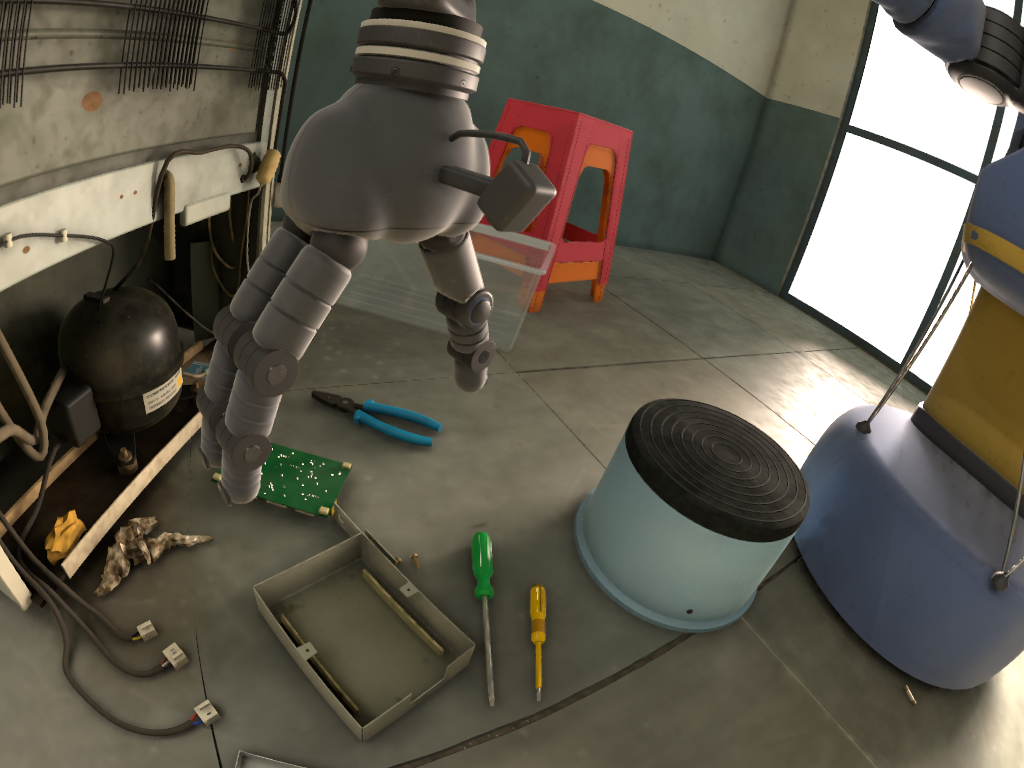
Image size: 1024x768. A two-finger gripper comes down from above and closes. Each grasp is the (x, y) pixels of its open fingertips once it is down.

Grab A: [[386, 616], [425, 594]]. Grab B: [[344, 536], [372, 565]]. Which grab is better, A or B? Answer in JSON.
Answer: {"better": "A", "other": "finger_hits_object"}

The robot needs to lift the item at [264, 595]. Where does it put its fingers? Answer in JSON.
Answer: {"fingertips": [[292, 675], [325, 655]]}

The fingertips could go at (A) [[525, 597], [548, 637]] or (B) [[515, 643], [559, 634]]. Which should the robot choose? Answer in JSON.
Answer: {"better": "B", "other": "slips"}

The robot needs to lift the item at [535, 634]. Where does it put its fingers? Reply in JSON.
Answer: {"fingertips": [[519, 639], [552, 643]]}

